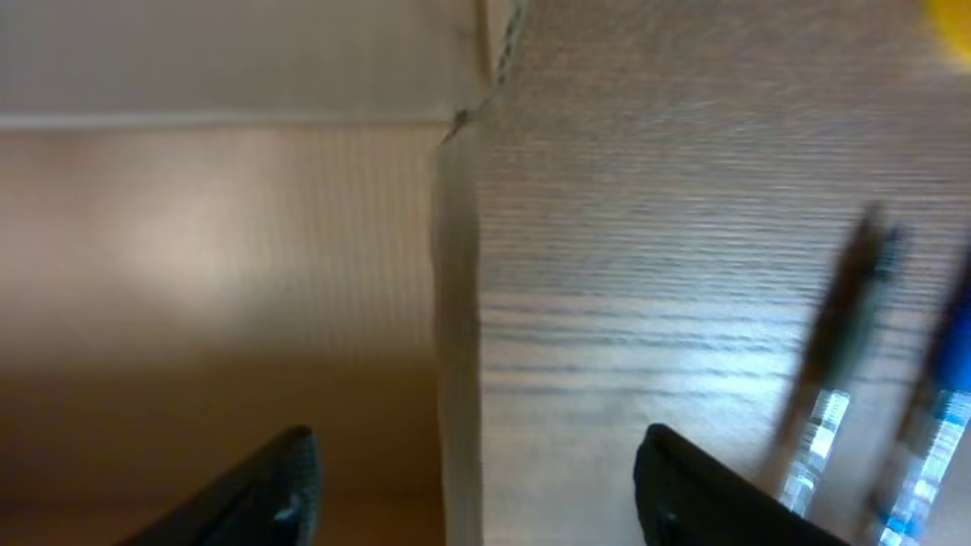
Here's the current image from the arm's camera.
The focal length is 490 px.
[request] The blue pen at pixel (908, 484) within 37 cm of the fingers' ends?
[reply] Yes.
